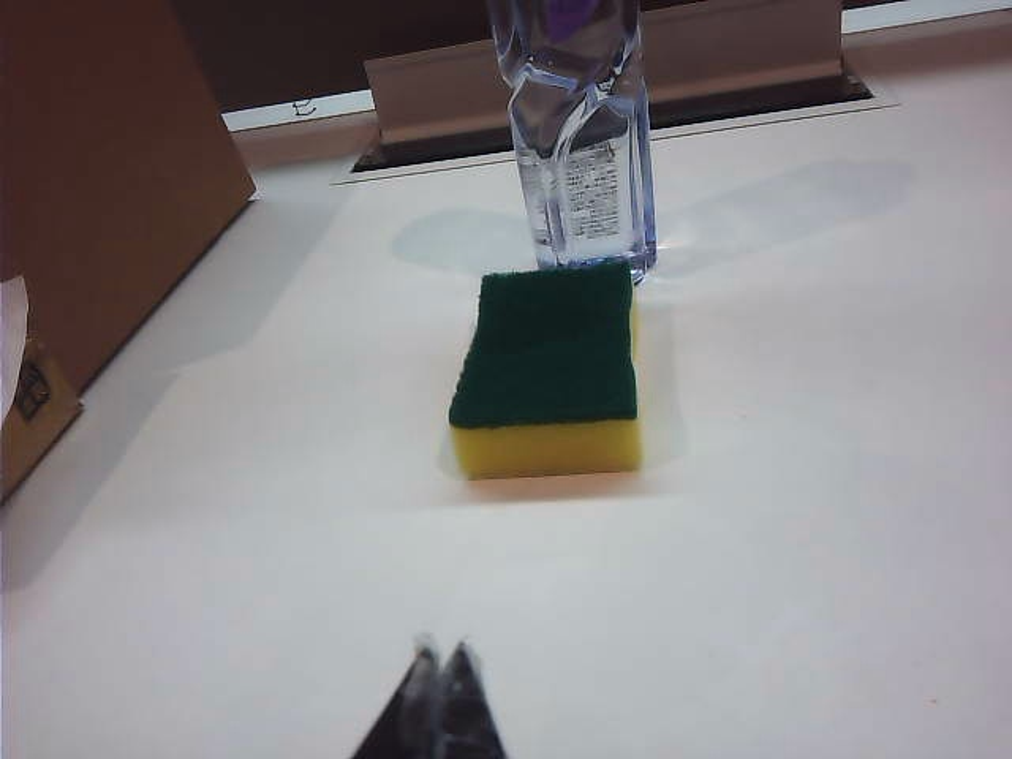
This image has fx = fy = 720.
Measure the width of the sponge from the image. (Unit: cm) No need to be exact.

7 cm.

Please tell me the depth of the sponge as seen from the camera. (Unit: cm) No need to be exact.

26 cm.

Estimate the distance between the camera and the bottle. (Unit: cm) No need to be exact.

29 cm.

